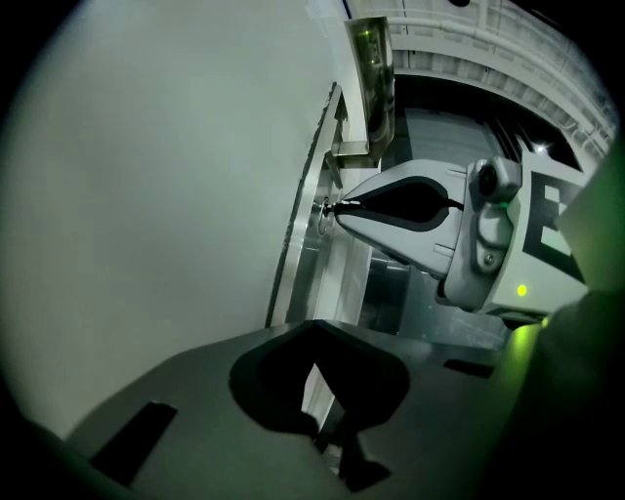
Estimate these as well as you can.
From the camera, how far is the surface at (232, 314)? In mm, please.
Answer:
Maybe 74 mm.
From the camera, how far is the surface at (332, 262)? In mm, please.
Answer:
Maybe 171 mm.
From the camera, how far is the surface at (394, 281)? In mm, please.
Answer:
Maybe 496 mm.
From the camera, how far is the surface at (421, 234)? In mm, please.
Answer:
Maybe 89 mm.
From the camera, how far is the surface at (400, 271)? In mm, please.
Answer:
Maybe 496 mm.
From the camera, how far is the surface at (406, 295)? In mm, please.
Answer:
Maybe 476 mm.
